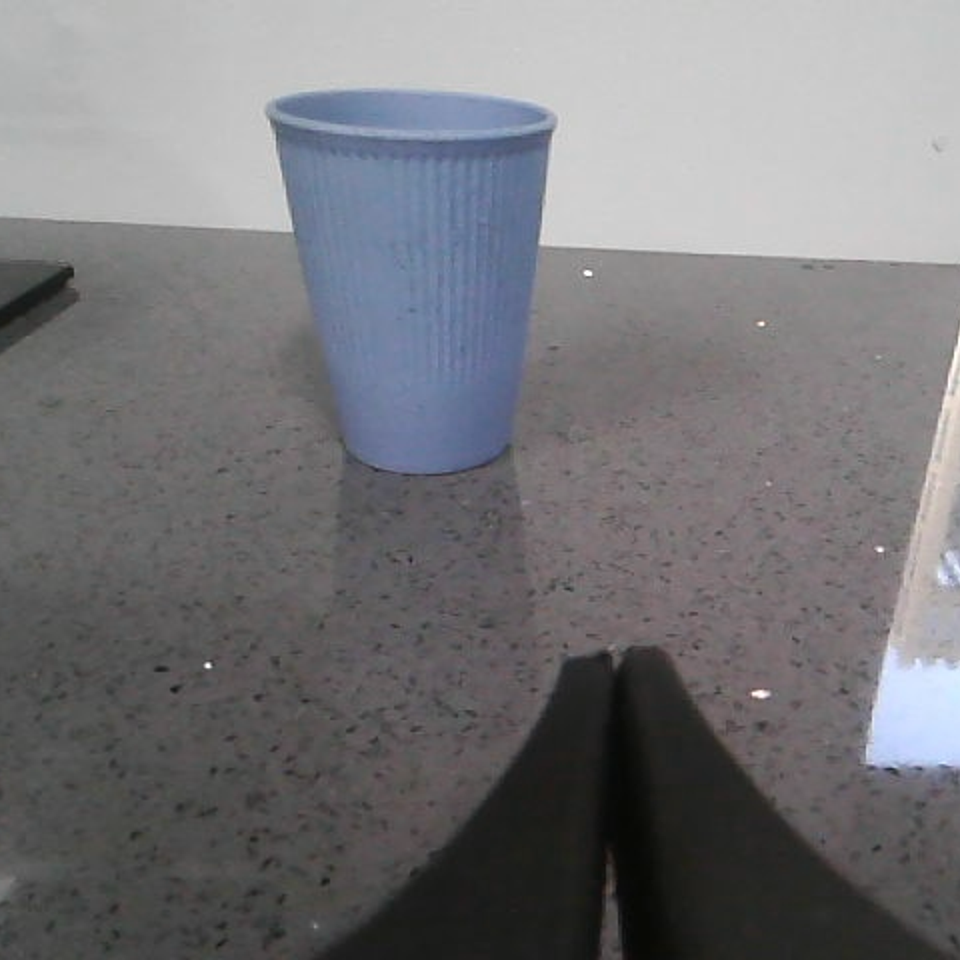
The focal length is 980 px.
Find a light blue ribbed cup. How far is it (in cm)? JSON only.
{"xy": [415, 271], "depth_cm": 27.4}
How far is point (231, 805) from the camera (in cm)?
19.1
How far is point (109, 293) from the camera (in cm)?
44.7
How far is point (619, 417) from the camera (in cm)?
36.3
